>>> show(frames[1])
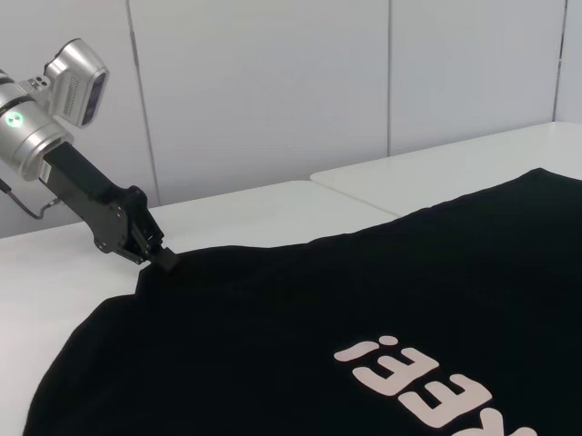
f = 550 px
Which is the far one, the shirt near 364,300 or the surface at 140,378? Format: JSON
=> {"result": "shirt near 364,300"}
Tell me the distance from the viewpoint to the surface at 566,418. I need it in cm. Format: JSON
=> {"result_cm": 32.4}
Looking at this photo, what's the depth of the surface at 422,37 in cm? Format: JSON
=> {"result_cm": 91.2}
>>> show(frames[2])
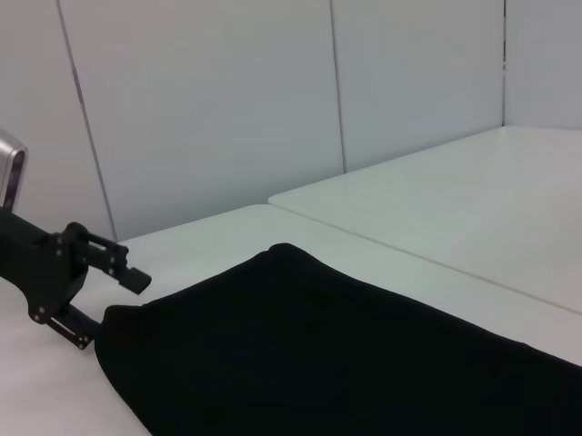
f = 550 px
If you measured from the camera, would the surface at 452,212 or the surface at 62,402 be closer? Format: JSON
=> {"result": "surface at 62,402"}
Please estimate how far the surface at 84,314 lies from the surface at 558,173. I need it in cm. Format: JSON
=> {"result_cm": 66.0}
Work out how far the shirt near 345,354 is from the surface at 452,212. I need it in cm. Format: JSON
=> {"result_cm": 33.2}
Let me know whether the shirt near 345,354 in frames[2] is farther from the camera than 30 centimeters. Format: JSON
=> {"result": true}
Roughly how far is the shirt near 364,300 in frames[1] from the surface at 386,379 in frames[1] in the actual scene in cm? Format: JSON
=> {"result_cm": 10.7}
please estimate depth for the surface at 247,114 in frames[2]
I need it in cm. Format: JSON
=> {"result_cm": 84.2}
